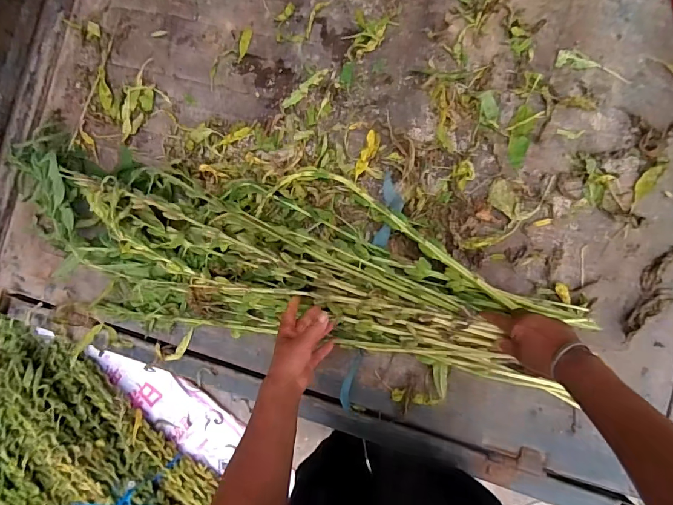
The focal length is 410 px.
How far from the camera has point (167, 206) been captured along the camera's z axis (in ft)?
2.308

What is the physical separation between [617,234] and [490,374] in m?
0.316

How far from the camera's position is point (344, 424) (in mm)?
729

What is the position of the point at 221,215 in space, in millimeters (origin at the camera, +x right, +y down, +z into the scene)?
(-203, -65, 722)

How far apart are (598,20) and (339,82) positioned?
1.494 ft

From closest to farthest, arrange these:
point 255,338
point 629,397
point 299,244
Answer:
point 629,397
point 299,244
point 255,338

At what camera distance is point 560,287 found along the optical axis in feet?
2.257

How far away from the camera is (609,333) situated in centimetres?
67.8

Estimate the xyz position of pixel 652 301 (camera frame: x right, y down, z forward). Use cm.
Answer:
(50.6, 7.8, 67.1)

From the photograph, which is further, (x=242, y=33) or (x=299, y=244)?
(x=242, y=33)

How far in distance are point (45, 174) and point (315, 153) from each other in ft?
1.674

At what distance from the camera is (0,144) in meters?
0.794

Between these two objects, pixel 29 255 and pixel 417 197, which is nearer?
pixel 417 197

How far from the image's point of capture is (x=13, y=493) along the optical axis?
3.683 feet

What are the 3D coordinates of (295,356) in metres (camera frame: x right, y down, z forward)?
(-0.054, 0.136, 0.537)

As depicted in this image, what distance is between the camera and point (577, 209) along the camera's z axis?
0.707 m

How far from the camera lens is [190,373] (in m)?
0.763

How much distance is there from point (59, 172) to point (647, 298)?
3.399 feet

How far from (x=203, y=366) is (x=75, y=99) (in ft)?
1.992

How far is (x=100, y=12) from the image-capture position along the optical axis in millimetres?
840

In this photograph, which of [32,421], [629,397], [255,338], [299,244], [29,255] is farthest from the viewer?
[32,421]

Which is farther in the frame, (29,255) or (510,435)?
(29,255)

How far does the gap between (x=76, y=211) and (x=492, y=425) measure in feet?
2.758
